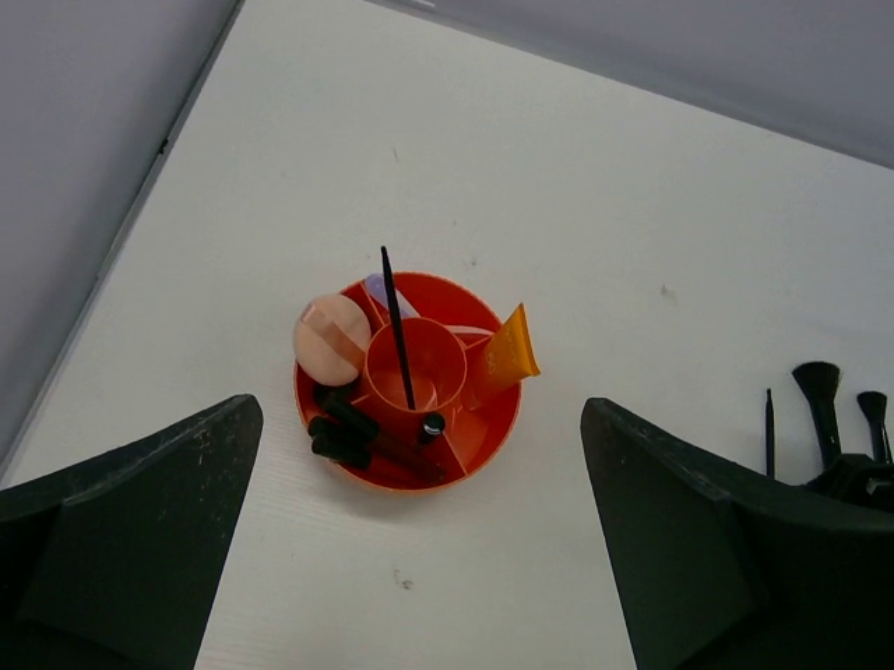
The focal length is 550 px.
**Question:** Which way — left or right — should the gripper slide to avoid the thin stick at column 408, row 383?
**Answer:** right

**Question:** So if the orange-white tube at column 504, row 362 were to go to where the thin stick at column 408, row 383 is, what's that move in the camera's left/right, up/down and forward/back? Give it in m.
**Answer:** 0.061 left / 0.014 down / 0.016 forward

